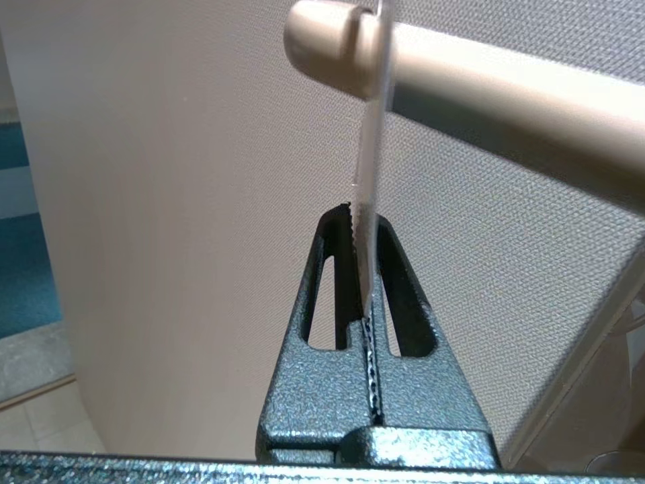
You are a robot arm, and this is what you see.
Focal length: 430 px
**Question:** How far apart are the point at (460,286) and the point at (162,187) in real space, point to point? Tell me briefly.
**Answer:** 10.9 inches or so.

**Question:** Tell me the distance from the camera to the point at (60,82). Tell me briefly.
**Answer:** About 19.9 inches from the camera.

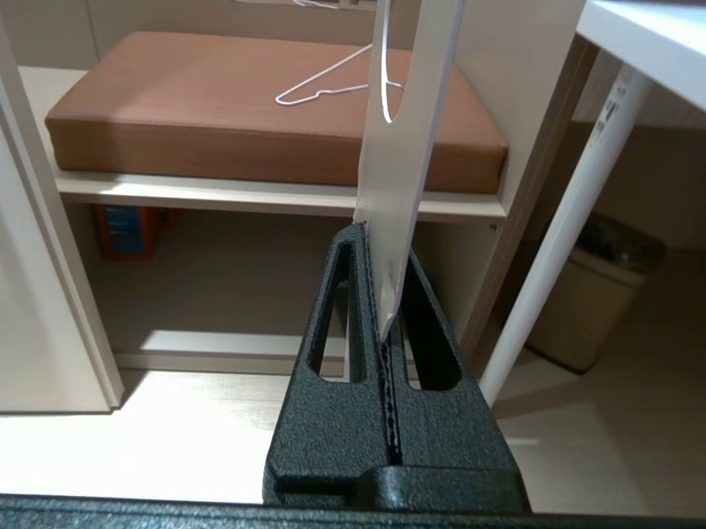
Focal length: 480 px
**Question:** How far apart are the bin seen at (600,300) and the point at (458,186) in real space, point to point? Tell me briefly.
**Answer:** 16.1 inches or so.

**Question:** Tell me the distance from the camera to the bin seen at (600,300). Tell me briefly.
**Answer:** About 37.3 inches from the camera.

